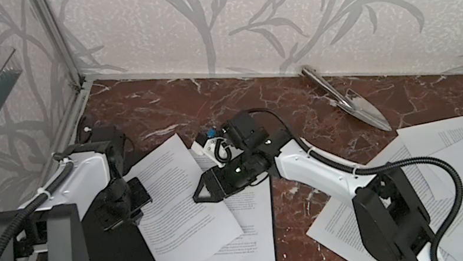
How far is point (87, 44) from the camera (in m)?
1.185
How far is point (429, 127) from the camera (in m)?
1.158
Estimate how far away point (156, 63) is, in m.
1.246
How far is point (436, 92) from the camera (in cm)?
121.6
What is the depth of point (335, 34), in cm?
118.2
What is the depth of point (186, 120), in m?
1.143
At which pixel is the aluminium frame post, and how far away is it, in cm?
(74, 76), 123.3 cm
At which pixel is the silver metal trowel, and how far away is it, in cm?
(350, 102), 117.2 cm
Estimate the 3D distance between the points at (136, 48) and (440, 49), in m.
0.846
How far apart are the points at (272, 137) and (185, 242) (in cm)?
32.1
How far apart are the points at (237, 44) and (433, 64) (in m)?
0.570
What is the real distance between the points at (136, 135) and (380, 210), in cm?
70.9
